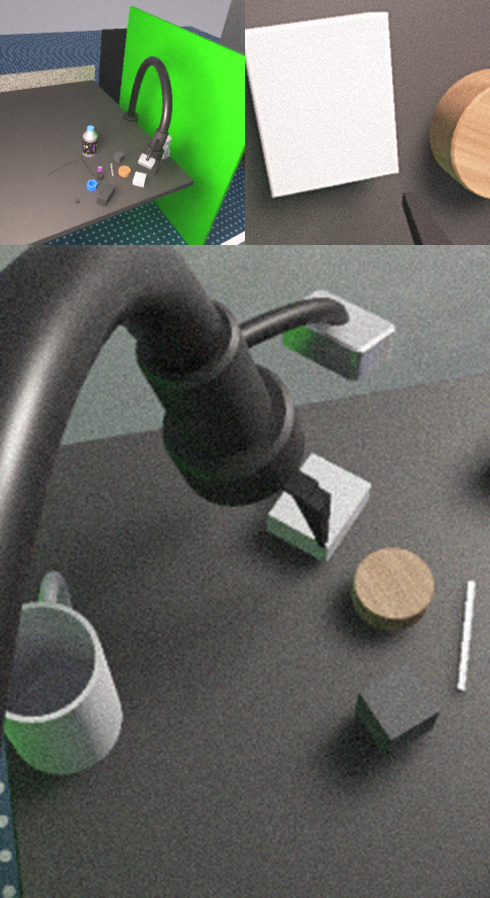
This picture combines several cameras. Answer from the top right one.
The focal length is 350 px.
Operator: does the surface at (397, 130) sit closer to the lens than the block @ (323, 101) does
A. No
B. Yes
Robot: A.
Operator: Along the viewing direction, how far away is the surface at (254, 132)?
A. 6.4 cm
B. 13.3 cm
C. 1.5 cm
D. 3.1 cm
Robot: B.
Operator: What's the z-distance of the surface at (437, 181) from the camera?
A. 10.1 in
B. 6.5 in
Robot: B.
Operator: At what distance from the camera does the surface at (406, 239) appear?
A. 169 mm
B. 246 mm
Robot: A.
